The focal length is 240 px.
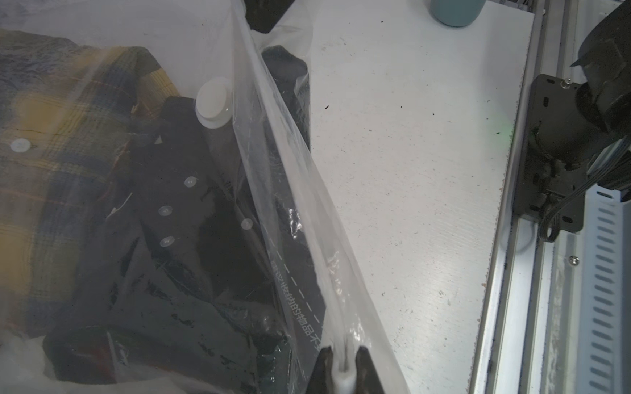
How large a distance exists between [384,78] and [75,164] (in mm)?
346

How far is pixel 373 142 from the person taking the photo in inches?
11.62

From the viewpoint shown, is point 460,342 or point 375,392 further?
point 460,342

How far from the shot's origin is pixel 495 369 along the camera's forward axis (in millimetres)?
214

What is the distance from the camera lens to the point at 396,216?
0.263 metres

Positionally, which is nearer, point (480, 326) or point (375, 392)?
point (375, 392)

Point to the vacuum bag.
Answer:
(282,162)

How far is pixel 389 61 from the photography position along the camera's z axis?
336 mm

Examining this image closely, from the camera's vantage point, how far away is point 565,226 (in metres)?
0.244

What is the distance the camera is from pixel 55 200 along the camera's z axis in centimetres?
21.9

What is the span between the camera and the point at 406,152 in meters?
0.289

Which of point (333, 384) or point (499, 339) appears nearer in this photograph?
point (333, 384)

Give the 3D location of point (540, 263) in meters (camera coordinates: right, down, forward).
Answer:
(0.233, 0.064, 0.242)

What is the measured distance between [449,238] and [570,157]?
148mm

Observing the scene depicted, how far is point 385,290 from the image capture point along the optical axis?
0.239 meters

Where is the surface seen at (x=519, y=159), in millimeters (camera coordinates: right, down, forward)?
(241, -42, 283)

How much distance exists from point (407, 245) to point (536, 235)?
140mm

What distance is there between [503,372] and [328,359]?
24.0 centimetres
